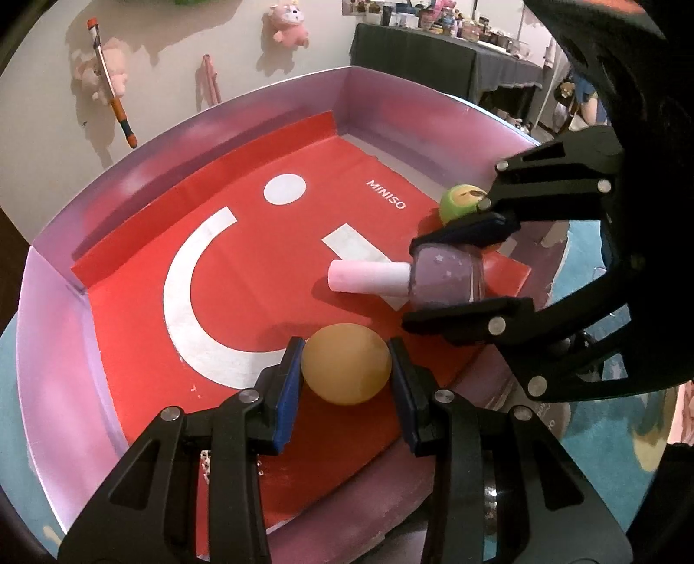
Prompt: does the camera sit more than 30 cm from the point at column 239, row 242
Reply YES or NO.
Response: NO

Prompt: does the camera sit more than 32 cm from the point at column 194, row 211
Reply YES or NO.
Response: NO

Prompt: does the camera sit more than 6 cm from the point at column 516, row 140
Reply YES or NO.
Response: YES

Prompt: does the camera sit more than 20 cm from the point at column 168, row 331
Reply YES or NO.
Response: NO

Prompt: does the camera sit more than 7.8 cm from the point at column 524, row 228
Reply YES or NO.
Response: YES

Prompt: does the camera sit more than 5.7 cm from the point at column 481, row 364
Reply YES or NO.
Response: YES

